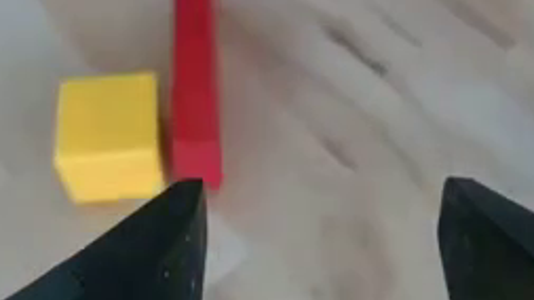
### If the image's left-right axis were kept as is, which side of the small red block at x=195, y=96 would the yellow cube at x=110, y=170 be on: right or left?
left

### Putting the yellow cube at x=110, y=170 and the small red block at x=195, y=96 in a lunchbox without changing their sideways order in the image, on which side does the yellow cube at x=110, y=170 end up: left or right?
left

